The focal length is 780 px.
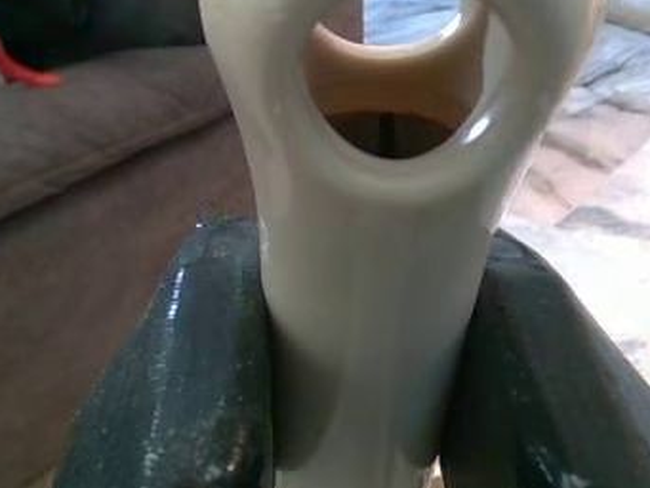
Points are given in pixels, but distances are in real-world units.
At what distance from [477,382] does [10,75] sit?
2.731 ft

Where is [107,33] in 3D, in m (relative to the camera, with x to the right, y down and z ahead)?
(-0.257, -0.249, 0.895)

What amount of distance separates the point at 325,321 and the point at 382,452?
0.021m

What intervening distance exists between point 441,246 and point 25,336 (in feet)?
2.720

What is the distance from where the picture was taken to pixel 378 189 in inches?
2.40

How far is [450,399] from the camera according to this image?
0.277 feet

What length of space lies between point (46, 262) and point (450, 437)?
2.573 ft

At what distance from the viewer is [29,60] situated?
86.0cm

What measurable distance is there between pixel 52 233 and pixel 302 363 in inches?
30.65

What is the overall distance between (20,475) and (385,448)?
36.91 inches

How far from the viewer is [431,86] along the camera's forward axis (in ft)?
0.229

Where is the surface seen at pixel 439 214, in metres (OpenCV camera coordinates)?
(0.009, -0.002, 0.063)

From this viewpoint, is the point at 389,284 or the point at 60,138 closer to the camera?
the point at 389,284

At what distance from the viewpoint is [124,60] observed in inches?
34.44

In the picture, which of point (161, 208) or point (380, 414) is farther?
point (161, 208)

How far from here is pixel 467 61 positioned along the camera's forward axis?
2.62 inches

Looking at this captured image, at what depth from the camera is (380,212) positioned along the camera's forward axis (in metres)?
0.062

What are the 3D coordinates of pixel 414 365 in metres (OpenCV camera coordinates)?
(0.008, 0.011, 0.074)

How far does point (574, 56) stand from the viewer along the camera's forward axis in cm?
6.4

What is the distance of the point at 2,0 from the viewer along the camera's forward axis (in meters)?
0.810
